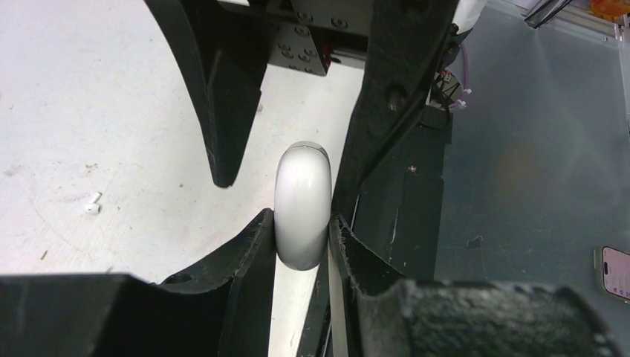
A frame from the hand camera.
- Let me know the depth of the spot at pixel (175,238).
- 43.8 centimeters
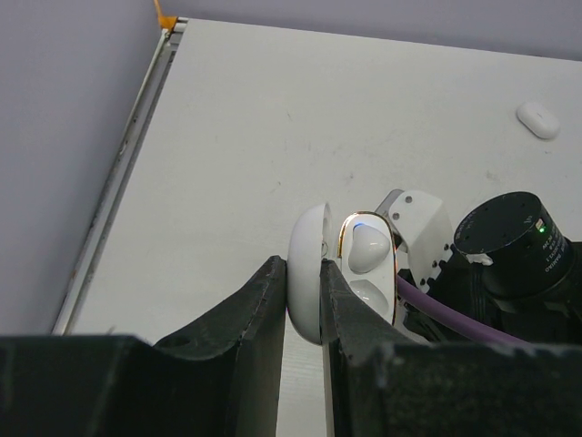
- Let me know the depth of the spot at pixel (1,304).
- 39.9 centimeters
